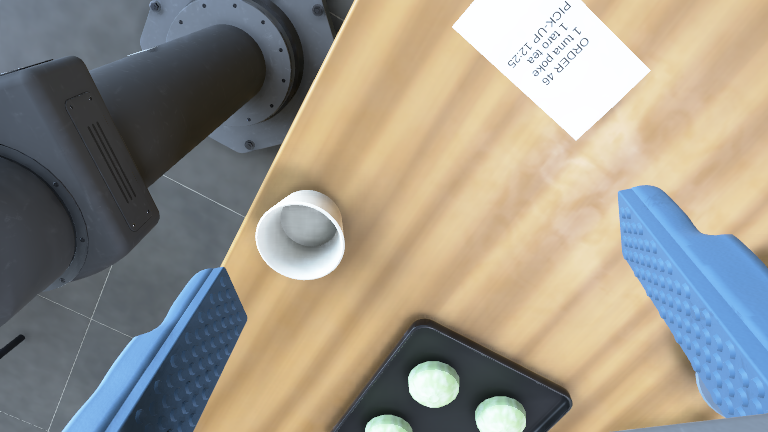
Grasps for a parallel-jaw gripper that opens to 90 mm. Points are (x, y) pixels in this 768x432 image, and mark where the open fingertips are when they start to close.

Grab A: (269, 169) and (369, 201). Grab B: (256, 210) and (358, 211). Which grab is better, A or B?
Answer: B

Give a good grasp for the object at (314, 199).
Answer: [[259, 199], [357, 240]]

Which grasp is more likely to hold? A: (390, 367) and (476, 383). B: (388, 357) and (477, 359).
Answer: A

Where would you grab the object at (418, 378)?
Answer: [[397, 374], [468, 375]]

